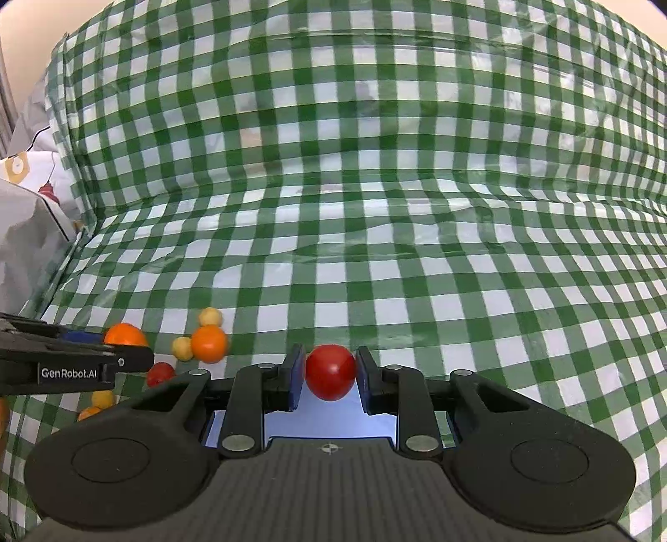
Prompt: Does the spot at (140,285) fall at a range of less than 0.7 metres from the camera?
Response: yes

Prompt: When you look at this photo, can you tell me which of the two, the spot at (434,173) or the spot at (425,32), is positioned farther away from the camera that took it? Reply in plain English.
Response: Looks like the spot at (434,173).

Prompt: Depth comparison between the spot at (317,510) and the spot at (274,99): which is farther? Reply in plain English.
Response: The spot at (274,99).

Prompt: What depth does the camera see the spot at (391,156) at? Reply in plain English.
Response: Estimated at 0.467 metres.

Prompt: How far from the camera would you say the spot at (352,334) is? Reply in plain English.
Response: Roughly 0.303 metres.

